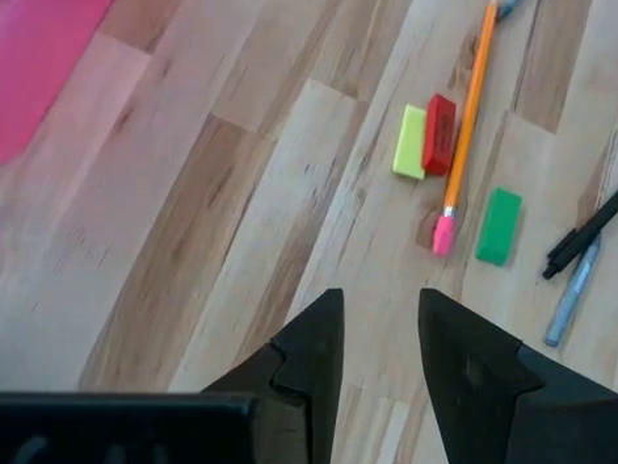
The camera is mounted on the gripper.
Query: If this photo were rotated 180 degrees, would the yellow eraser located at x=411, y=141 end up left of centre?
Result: Yes
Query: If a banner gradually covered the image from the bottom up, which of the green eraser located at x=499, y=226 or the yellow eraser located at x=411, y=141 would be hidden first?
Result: The green eraser
